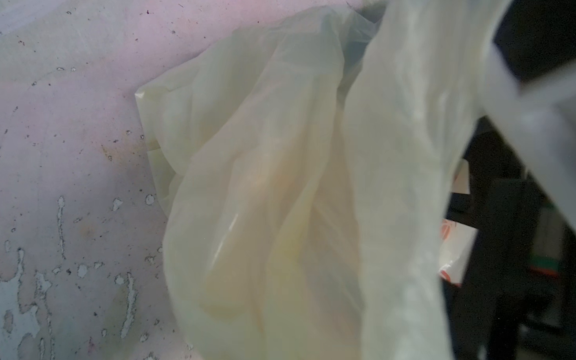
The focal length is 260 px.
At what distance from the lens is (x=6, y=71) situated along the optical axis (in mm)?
184

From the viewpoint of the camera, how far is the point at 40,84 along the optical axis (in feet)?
0.617

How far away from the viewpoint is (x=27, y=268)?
157 millimetres

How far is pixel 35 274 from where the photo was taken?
158mm

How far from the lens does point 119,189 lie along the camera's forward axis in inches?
7.32

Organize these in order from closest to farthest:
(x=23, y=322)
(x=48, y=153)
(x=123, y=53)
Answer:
(x=23, y=322), (x=48, y=153), (x=123, y=53)

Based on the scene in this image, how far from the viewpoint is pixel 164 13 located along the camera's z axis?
23.1cm

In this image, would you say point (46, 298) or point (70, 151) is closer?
point (46, 298)

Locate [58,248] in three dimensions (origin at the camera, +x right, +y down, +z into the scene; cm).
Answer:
(-16.0, 4.5, 16.5)

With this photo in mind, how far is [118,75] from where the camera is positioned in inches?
8.14

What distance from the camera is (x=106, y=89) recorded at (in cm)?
20.1

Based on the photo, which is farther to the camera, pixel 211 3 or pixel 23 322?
pixel 211 3

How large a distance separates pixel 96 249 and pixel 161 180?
2.51 inches

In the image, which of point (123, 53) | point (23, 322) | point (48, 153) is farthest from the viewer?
point (123, 53)

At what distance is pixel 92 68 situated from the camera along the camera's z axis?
20.2 cm

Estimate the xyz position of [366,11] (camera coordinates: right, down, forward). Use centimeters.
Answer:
(7.8, -16.0, 29.7)

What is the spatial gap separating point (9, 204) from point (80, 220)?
0.155ft

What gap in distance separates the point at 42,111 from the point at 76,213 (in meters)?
0.078

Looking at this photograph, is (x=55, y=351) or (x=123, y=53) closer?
(x=55, y=351)

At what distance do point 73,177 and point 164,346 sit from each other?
0.132 m

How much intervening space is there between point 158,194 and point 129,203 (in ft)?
0.068

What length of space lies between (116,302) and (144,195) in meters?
0.073

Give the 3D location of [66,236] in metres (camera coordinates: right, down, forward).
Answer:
(-0.157, 0.037, 0.169)
